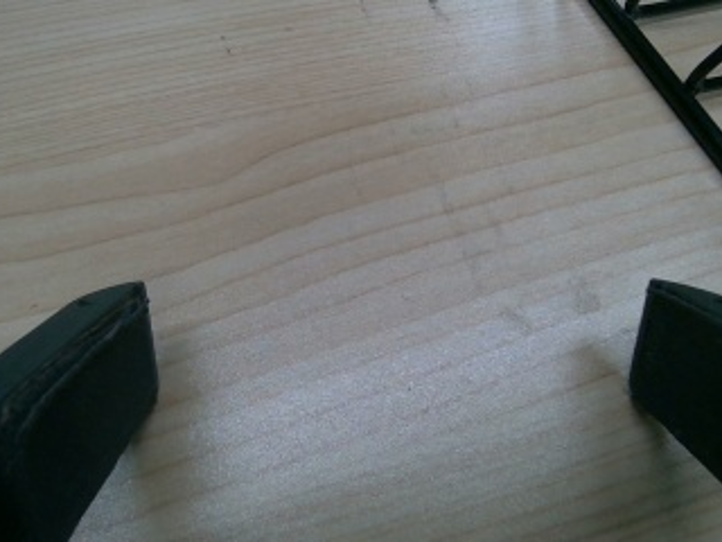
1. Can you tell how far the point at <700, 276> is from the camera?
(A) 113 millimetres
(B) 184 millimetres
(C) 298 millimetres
A
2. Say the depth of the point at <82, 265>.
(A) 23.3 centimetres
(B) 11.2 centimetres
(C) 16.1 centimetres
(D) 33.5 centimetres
B
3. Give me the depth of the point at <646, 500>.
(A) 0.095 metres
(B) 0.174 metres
A
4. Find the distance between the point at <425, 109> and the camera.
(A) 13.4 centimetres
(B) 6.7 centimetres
A
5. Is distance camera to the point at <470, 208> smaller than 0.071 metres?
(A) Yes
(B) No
B
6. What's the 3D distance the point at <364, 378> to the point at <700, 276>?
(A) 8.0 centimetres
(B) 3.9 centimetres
A
